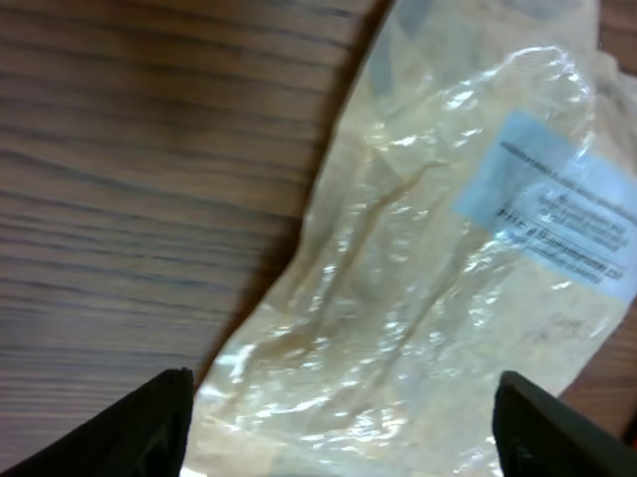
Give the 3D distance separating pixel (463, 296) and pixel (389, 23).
97 mm
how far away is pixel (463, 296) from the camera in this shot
158 mm
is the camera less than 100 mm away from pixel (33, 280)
No
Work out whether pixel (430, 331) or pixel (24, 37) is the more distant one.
Pixel (430, 331)
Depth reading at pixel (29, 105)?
114 mm
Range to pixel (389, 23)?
121 mm
